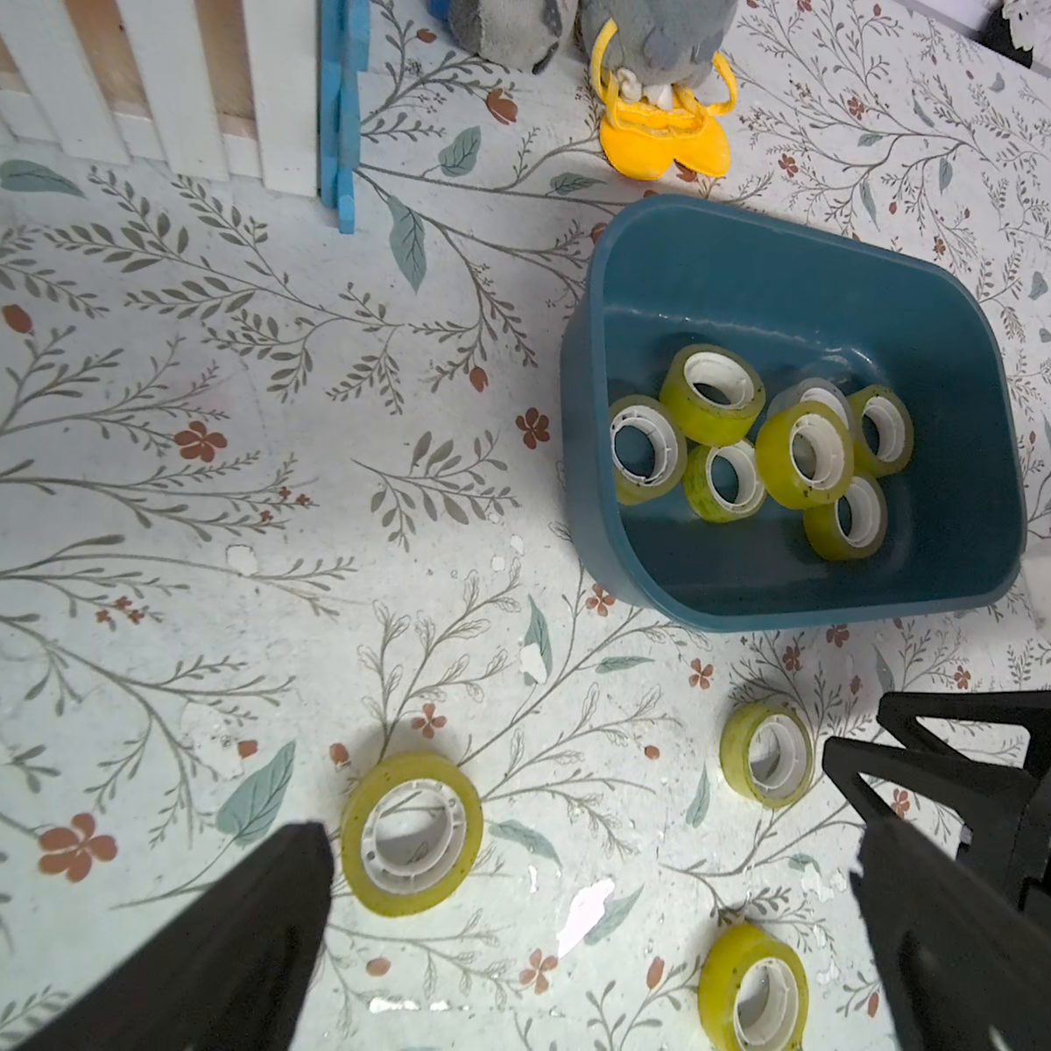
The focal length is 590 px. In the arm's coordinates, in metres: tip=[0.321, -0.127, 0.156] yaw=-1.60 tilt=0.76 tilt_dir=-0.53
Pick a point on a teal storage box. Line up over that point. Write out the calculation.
Teal storage box: at (793, 273)
Going straight down, the gripper lands at: (444, 722)
Offset right in the image ≈ 0.154 m
Offset up in the image ≈ 0.202 m
Image right, in the arm's axes = (cos(yaw), sin(yaw)) = (cos(-1.60), sin(-1.60)) = (-0.029, -1.000)
Image up, in the arm's axes = (-sin(yaw), cos(yaw)) = (1.000, -0.029)
Move = offset right * image right + offset up * image up = 0.154 * (-0.029, -1.000) + 0.202 * (1.000, -0.029) = (0.198, -0.160) m
Target = tip + move = (0.321, -0.127) + (0.198, -0.160) = (0.519, -0.287) m
Length of the move = sqrt(0.198^2 + (-0.160)^2) = 0.255 m
Lined up already (within 0.02 m)? 0.255 >= 0.02, so no
